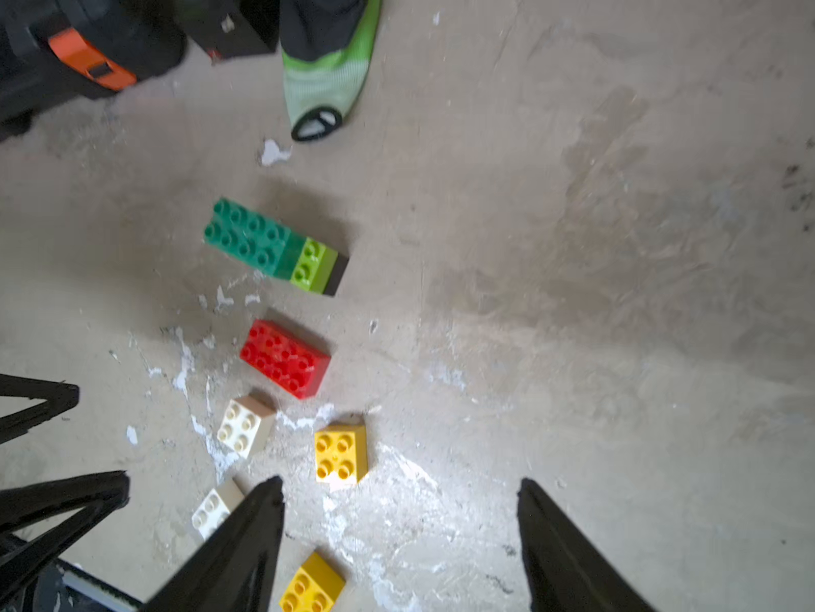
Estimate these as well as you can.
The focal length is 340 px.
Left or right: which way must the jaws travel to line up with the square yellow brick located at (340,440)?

Confirmed: left.

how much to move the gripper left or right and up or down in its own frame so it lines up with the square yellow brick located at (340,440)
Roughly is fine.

It's 0.04 m left and 0.09 m down.

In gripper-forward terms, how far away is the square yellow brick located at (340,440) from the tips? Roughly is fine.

About 0.11 m along the axis.

